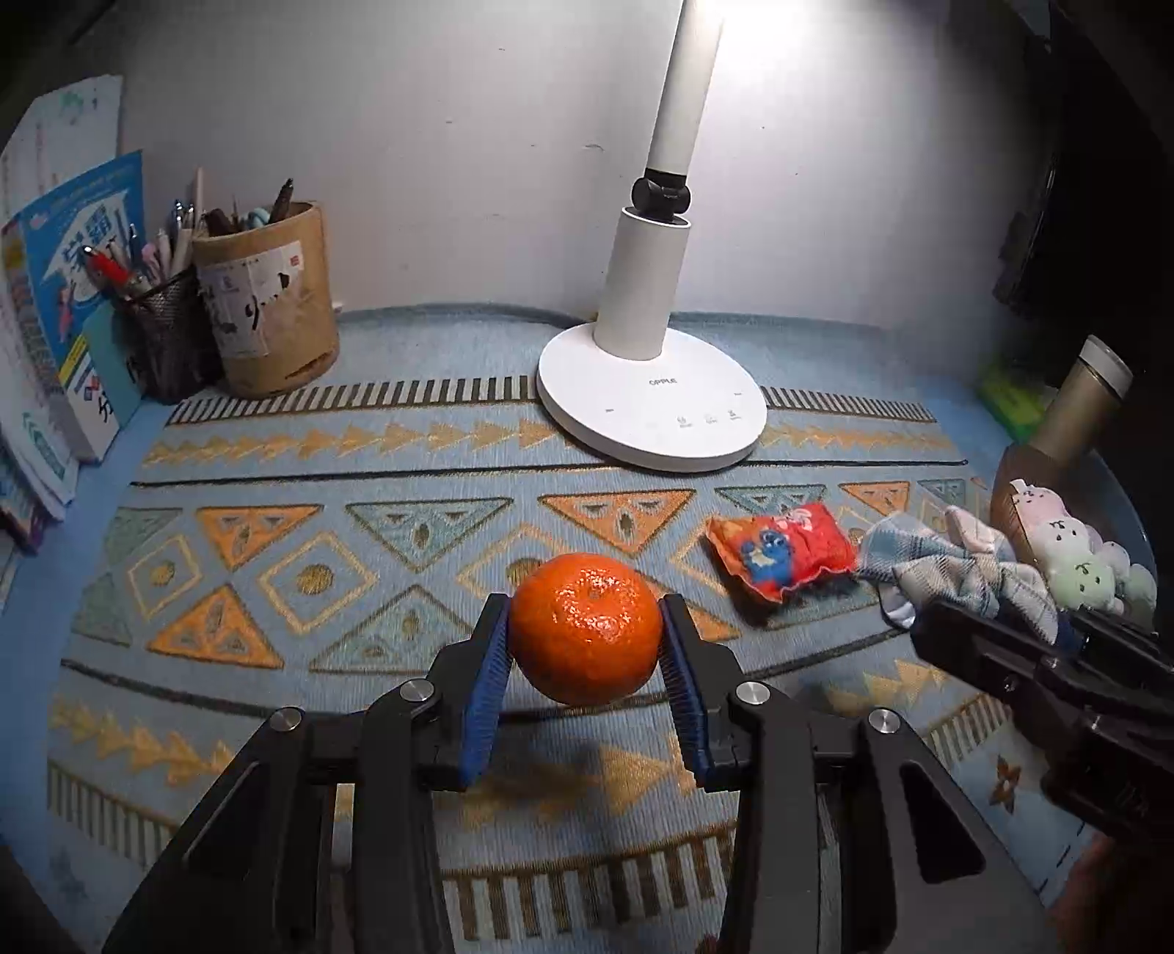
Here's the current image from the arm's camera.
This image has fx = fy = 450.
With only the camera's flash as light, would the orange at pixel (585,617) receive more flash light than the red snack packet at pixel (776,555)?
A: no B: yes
B
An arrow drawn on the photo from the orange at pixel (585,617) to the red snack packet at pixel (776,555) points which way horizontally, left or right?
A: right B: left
A
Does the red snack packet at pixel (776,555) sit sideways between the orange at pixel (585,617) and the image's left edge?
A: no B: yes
A
